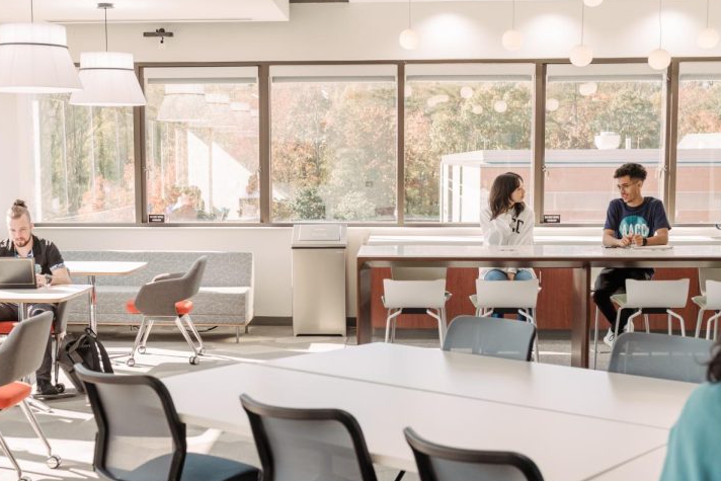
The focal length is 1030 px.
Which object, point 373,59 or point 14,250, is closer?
point 14,250

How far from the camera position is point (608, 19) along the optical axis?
10456mm

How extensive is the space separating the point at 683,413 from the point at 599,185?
8.59m

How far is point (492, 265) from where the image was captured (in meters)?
7.31

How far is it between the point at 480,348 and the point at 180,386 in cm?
161

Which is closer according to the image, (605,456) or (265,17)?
(605,456)

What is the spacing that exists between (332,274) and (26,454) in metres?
4.59

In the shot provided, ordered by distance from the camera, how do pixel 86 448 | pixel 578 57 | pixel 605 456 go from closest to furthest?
1. pixel 605 456
2. pixel 86 448
3. pixel 578 57

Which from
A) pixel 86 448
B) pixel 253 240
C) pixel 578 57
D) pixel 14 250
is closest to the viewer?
pixel 86 448

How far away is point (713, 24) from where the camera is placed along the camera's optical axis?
10.4 meters

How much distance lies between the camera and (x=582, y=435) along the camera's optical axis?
3.33 meters

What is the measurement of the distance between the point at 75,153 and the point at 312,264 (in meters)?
3.03

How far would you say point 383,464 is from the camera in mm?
3053

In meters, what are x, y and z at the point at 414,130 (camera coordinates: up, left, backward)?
(1.15, -0.56, -10.89)

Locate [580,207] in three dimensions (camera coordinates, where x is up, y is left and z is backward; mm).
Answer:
(341, -2281, -10816)

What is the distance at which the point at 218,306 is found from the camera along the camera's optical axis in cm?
997

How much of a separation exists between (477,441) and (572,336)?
473 centimetres

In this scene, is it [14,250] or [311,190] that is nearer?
[14,250]

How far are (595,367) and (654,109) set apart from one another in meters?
3.55

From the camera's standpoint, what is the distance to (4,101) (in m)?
10.9

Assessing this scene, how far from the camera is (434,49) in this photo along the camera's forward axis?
34.9 feet

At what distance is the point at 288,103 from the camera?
36.0 ft

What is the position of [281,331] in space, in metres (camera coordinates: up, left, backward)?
(-0.94, 0.82, -10.58)
